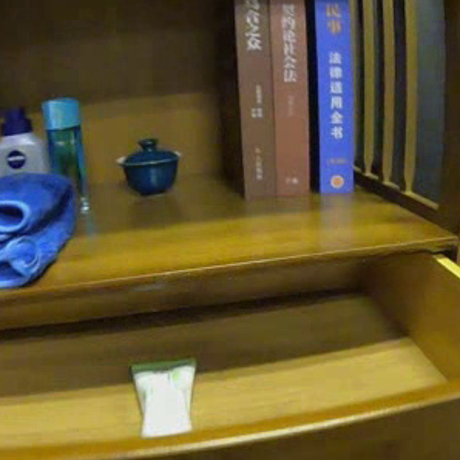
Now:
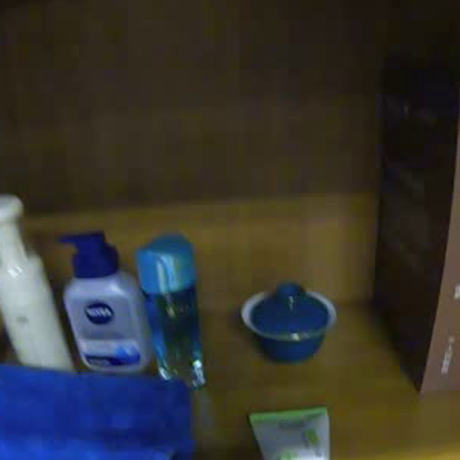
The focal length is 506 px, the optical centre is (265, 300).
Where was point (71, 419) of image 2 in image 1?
out of view
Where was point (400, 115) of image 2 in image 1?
[219, 29]
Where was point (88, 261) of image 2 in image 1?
[11, 125]
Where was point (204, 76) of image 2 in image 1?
[95, 20]
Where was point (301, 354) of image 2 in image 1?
[159, 187]
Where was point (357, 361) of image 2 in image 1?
[201, 193]
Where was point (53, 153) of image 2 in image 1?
out of view
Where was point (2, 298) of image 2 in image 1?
out of view
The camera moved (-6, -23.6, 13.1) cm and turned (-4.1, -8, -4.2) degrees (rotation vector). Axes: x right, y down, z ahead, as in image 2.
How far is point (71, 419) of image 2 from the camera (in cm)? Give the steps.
Same point in image 1: out of view, so can't triangulate
Depth ≈ 27.1 cm
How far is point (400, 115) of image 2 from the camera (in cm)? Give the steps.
Same point in image 1: (219, 29)
Lens distortion: too large to triangulate
Depth ≈ 35.2 cm
